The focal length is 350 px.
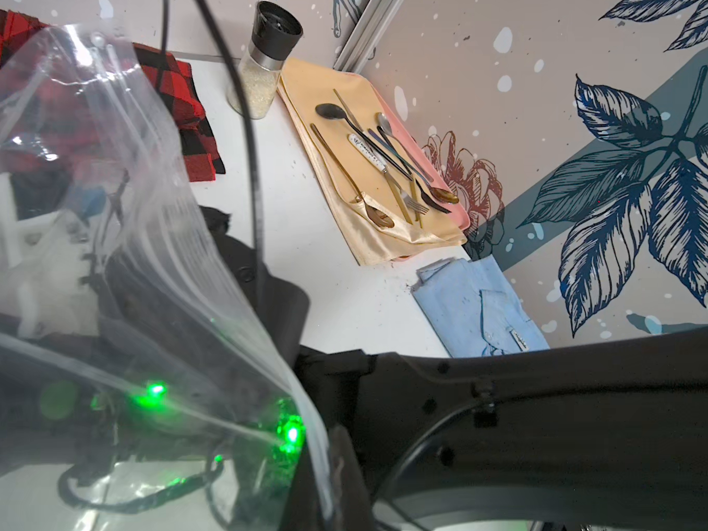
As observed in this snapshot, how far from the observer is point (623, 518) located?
0.108 metres

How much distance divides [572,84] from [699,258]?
0.278 m

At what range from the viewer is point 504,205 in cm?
64.7

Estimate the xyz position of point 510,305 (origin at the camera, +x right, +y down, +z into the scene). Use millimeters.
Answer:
(250, 59, 601)

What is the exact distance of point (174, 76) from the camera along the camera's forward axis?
39.8cm

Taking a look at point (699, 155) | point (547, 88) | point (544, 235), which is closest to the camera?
point (699, 155)

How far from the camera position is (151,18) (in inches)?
17.87

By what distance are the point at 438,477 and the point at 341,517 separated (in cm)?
7.1

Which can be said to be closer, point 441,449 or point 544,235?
point 441,449

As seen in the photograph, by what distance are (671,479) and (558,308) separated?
1.960 ft

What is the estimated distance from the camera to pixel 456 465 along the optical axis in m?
0.128

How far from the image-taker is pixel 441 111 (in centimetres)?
67.0

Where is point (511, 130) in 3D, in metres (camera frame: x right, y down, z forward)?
(0.261, -0.214, 0.605)

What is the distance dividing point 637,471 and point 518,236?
589 millimetres

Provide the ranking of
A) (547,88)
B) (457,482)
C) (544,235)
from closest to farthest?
(457,482) < (547,88) < (544,235)

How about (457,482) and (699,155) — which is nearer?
(457,482)

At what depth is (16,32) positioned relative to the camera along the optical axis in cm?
31.2

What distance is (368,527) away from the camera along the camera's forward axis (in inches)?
2.65

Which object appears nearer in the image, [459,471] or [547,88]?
[459,471]

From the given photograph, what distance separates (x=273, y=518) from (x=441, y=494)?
64mm

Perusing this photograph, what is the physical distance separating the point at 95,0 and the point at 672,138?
2.499 ft

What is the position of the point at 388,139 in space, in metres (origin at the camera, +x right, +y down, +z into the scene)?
(0.064, -0.233, 0.682)

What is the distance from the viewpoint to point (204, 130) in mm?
421
